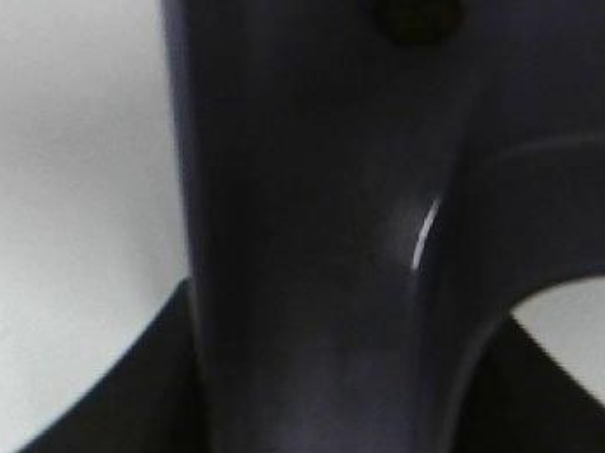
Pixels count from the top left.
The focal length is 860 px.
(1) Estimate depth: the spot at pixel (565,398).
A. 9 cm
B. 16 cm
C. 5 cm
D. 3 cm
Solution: A.
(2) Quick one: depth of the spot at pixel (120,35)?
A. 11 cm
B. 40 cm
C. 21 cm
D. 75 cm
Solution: A.
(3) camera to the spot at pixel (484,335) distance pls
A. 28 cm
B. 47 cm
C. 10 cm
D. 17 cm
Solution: C.
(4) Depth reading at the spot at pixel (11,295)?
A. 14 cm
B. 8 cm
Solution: A.
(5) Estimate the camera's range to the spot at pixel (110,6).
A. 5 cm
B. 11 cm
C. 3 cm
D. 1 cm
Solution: B.
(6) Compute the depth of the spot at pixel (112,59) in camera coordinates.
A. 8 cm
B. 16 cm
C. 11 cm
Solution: C.
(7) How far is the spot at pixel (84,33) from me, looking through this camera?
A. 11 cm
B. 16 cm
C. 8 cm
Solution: A.
